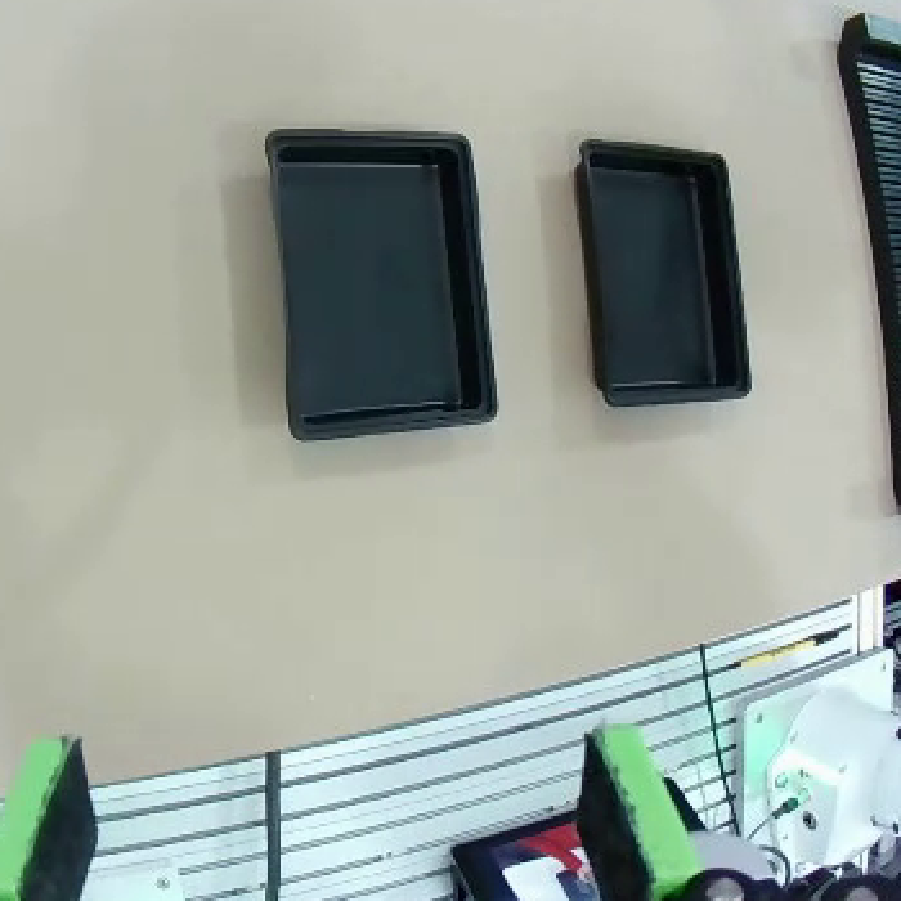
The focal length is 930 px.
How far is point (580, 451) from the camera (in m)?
0.65
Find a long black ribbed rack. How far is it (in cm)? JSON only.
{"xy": [897, 70], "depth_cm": 72.8}
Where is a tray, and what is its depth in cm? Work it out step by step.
Pixel: (377, 209)
Edges: (285, 287), (480, 271)
Apparent span = √((480 - 285)² + (287 - 271)²) = 196 px
True span ≈ 12.7 cm
Depth = focal length · true span / apparent span = 930 · 12.7 / 196 = 60.3 cm
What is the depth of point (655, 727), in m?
0.84
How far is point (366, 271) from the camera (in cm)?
59.0
